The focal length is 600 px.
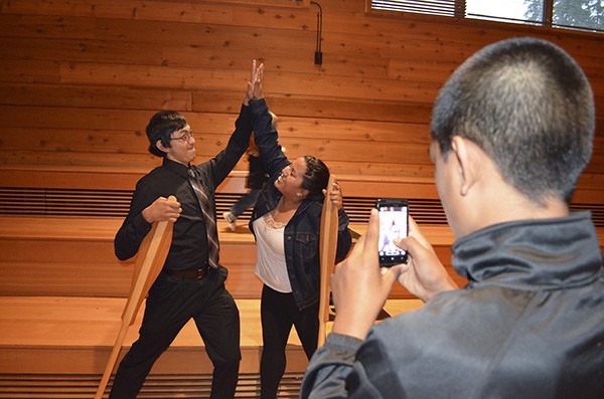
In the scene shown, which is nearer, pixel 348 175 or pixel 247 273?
pixel 247 273

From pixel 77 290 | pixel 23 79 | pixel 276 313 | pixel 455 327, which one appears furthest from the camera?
pixel 23 79

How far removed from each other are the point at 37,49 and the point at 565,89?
18.9 feet

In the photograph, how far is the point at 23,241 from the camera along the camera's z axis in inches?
157

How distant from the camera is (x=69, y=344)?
319 centimetres

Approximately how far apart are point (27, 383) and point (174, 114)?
5.31 ft

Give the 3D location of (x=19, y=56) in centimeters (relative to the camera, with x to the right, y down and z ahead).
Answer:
(-264, -134, 558)

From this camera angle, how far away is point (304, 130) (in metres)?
5.94

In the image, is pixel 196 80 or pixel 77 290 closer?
pixel 77 290

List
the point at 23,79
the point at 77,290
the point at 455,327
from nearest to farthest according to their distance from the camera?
the point at 455,327, the point at 77,290, the point at 23,79

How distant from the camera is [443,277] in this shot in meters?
0.97

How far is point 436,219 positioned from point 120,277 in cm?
309

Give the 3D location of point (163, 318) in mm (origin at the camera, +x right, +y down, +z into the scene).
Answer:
(-644, 553, 2773)

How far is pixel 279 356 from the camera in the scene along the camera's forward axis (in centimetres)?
306

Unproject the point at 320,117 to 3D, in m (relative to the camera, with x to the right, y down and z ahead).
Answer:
(0.19, -0.83, 5.99)

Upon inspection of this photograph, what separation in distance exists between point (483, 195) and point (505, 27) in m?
6.11

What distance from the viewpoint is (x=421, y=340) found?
66 cm

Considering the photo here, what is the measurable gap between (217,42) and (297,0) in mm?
891

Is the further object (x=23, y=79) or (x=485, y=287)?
(x=23, y=79)

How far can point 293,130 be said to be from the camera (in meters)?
5.91

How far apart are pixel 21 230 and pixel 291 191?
7.53 feet

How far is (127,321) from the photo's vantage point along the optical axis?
275 centimetres

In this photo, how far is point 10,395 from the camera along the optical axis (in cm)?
309
